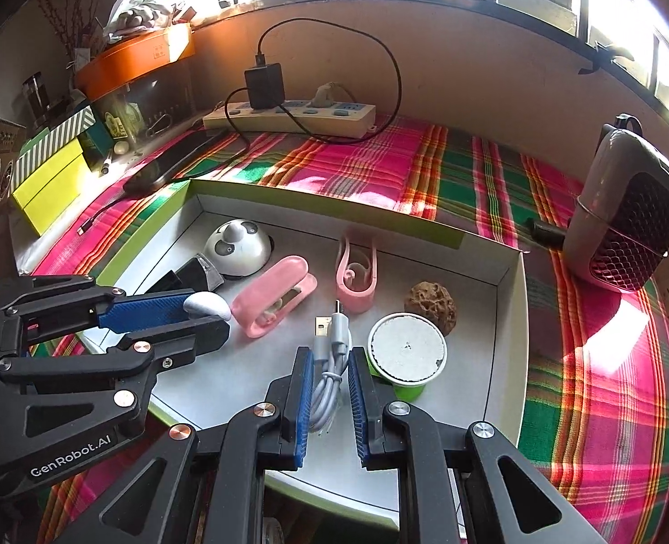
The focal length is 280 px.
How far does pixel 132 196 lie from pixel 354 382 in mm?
322

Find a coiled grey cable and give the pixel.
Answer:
(329,367)

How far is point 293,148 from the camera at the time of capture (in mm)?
289

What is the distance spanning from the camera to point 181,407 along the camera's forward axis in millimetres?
117

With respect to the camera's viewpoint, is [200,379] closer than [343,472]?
No

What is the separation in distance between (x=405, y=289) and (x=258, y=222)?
0.117 meters

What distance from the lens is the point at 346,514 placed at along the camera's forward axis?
0.065 metres

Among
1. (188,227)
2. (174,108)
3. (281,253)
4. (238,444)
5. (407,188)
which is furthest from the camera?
(174,108)

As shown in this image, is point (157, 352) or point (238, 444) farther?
point (157, 352)

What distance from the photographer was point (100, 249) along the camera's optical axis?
0.205 m

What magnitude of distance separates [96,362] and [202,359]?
7.4cm

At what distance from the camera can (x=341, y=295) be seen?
0.471 ft

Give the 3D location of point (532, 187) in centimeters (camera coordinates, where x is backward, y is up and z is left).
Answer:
(-25.1, 10.1, -23.0)

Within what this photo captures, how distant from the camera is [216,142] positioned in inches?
12.81

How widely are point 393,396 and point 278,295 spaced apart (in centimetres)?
7.5

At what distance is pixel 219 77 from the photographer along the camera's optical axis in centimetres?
41.3

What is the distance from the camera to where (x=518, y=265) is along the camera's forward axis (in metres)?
0.130

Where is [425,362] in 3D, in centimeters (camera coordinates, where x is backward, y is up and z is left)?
(-10.1, -3.6, -3.6)

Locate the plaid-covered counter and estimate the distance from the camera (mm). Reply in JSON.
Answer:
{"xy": [419, 161], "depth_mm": 270}
